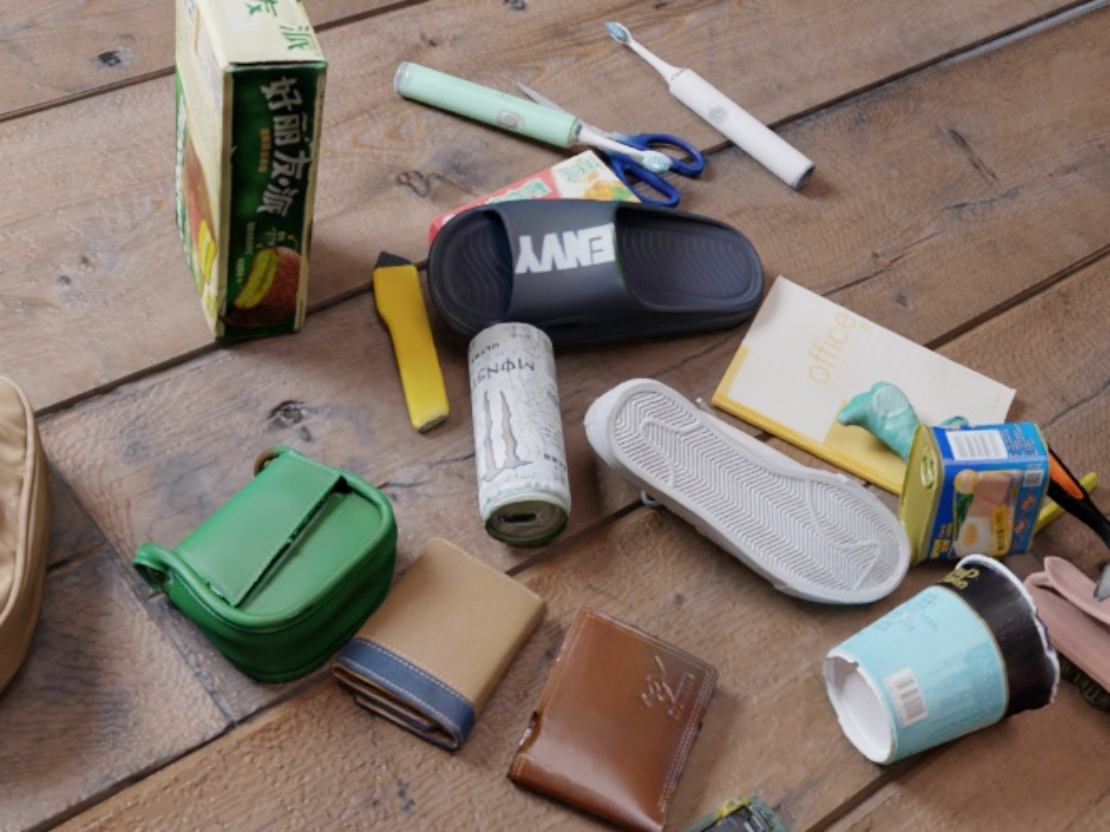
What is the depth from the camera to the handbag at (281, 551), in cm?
91.7
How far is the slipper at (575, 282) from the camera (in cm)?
109.0
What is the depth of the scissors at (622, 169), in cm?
122.5
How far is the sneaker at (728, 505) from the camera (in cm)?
103.1
